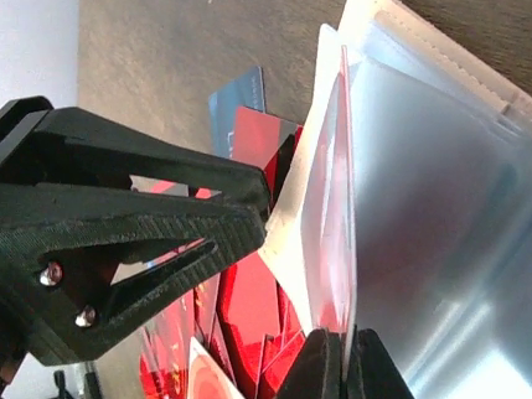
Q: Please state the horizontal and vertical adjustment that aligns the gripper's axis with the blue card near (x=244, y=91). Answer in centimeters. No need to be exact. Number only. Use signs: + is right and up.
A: -4, 2
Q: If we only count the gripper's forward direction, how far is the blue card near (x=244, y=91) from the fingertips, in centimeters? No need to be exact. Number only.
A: 13
